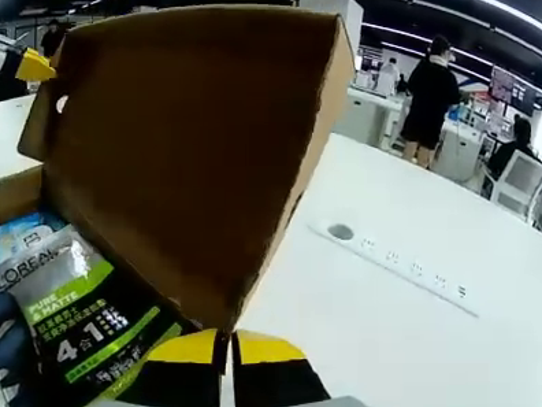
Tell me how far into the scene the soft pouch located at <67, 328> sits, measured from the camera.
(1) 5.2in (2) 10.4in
(1)
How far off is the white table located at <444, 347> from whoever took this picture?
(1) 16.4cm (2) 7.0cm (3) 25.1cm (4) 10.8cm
(3)
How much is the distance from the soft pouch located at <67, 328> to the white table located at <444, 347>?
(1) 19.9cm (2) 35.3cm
(2)
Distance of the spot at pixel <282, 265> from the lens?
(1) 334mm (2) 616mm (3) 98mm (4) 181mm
(1)
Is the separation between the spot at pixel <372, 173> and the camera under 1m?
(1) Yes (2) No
(1)
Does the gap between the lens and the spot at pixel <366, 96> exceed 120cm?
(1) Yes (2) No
(1)
